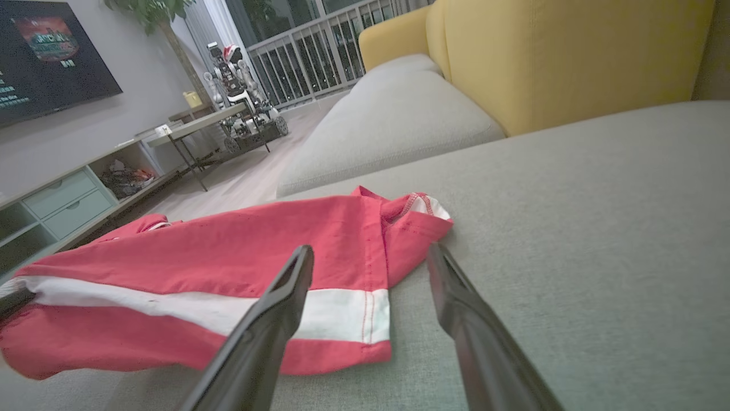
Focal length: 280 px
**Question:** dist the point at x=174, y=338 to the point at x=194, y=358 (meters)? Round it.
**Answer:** 0.02 m

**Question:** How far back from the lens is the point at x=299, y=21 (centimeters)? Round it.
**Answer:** 335 cm

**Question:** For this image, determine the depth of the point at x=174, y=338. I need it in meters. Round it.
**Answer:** 0.19 m

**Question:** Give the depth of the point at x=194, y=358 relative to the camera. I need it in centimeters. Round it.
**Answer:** 19 cm

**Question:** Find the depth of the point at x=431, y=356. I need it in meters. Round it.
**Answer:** 0.18 m

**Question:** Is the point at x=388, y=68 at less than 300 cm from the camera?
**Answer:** yes

